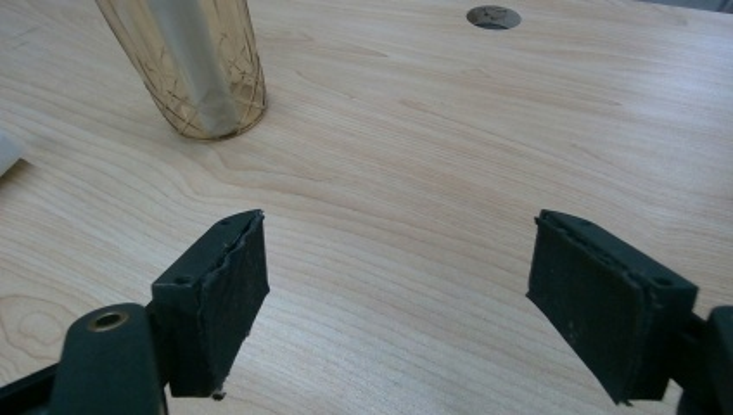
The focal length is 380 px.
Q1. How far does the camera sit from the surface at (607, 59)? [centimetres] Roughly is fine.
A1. Approximately 30 centimetres.

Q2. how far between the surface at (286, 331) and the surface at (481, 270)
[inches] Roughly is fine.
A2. About 4 inches, straight-line.

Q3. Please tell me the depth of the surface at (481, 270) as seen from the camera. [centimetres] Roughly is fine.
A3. Somewhere near 18 centimetres.

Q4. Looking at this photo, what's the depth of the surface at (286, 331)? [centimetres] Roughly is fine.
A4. It's about 17 centimetres away.

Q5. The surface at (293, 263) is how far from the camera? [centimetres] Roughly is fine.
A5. Its depth is about 19 centimetres.

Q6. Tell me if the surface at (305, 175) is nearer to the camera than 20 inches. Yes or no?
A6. yes

